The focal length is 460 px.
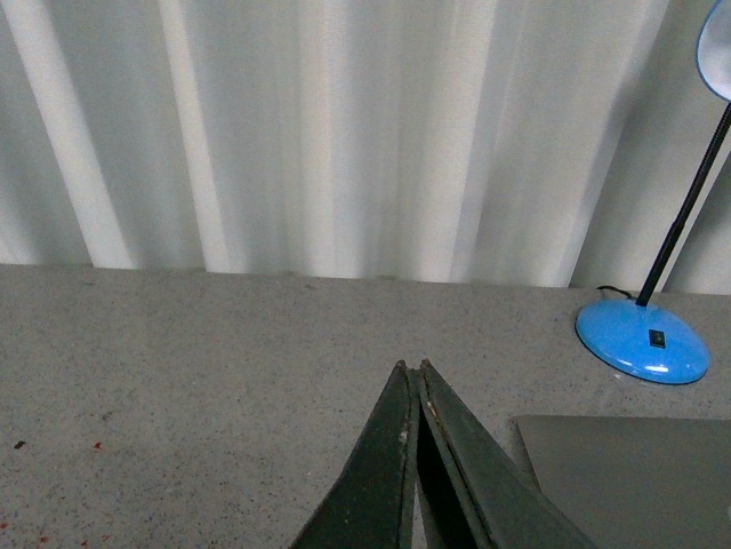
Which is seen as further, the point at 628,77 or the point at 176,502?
the point at 628,77

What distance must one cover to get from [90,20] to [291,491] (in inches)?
19.63

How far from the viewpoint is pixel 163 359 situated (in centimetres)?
46.4

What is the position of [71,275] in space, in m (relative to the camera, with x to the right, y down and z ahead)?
(-0.385, -0.009, 0.592)

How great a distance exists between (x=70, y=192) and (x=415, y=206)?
427mm

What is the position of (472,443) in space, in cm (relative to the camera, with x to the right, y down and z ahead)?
(1.7, 2.6, 7.4)

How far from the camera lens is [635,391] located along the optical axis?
0.466m

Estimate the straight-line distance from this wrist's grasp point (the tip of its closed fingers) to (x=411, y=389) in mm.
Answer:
15

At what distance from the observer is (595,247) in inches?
25.07

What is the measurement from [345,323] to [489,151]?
0.856ft

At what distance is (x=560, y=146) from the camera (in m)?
0.541

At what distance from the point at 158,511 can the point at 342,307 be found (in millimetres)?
297

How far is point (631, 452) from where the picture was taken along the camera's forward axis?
39.3 cm

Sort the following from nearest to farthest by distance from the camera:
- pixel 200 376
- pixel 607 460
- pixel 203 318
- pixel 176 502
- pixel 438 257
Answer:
pixel 176 502 → pixel 607 460 → pixel 200 376 → pixel 203 318 → pixel 438 257

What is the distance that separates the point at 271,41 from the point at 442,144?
0.216 m

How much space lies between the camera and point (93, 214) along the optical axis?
56.7 cm

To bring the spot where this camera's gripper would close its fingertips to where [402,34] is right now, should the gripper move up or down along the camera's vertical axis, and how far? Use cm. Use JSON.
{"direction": "up", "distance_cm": 27.7}

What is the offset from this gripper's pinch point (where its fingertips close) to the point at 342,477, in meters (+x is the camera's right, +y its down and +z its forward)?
(-0.012, 0.007, -0.036)

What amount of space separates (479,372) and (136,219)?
0.466 meters

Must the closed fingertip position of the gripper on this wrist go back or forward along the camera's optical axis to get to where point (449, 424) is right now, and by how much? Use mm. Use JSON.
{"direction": "back", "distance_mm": 24}

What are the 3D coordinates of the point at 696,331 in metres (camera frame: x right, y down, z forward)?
(0.415, 0.062, 0.565)

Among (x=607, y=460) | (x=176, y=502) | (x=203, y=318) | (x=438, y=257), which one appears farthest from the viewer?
(x=438, y=257)

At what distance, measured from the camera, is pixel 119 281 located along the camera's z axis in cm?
58.3

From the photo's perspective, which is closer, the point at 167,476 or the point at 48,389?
the point at 167,476

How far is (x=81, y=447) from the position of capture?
37.0 centimetres

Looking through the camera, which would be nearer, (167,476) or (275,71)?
(167,476)

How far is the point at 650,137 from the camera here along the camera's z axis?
54.2 cm
